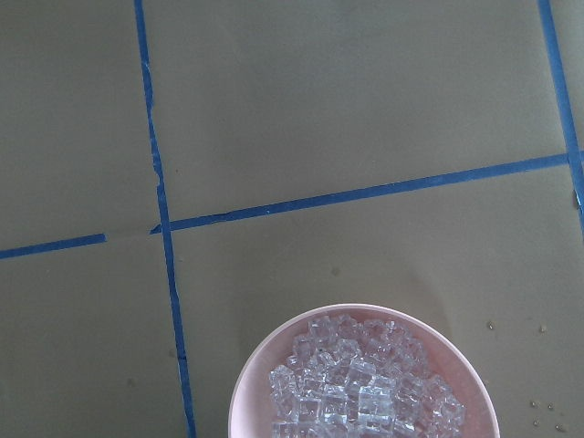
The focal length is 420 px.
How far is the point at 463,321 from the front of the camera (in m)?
0.398

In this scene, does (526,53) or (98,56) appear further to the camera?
(98,56)

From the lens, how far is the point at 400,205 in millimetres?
413

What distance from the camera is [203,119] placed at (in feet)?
1.482

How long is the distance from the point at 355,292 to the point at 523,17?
307 millimetres

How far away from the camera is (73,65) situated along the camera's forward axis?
482mm

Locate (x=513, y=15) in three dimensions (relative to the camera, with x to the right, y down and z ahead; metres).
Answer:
(0.209, -0.193, 0.400)

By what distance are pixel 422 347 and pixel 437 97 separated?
0.236 m

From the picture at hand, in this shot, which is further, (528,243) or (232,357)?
(232,357)

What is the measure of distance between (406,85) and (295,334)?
262 millimetres

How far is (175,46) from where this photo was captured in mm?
460

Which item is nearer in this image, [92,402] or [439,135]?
[439,135]

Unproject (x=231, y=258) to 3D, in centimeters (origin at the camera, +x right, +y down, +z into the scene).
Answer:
(-6.5, 4.3, 44.1)

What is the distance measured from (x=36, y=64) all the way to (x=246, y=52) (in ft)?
0.839

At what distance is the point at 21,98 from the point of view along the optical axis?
0.493 m

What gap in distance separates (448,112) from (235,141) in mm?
215

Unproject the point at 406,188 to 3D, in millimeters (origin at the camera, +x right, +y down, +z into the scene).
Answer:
(111, -29, 412)

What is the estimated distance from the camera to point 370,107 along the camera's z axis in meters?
0.421

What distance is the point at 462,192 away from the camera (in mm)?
403

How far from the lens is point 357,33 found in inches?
16.74

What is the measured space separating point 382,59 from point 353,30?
0.043 m
